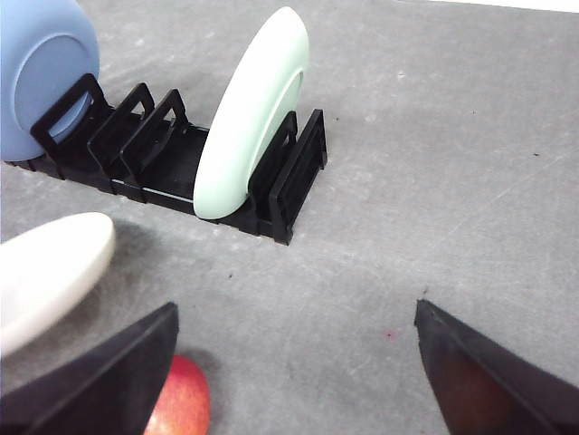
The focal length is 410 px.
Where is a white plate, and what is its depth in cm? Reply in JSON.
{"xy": [262, 91], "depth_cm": 29.5}
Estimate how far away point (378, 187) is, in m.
0.45
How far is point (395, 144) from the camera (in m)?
0.48
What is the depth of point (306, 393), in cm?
33.4
